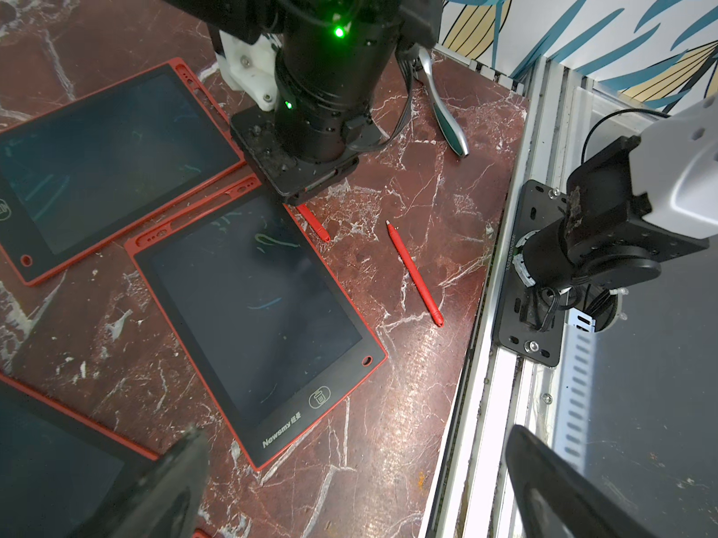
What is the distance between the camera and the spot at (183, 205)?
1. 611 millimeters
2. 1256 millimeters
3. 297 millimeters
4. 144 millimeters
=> 3
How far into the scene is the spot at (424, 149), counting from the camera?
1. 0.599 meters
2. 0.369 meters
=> 2
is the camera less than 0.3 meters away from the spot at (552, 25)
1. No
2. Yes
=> 1
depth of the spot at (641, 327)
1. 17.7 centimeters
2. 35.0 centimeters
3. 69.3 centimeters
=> 2
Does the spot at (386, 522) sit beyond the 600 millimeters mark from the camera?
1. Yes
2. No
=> 2
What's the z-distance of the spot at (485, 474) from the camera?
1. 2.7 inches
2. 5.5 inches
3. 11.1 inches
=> 3
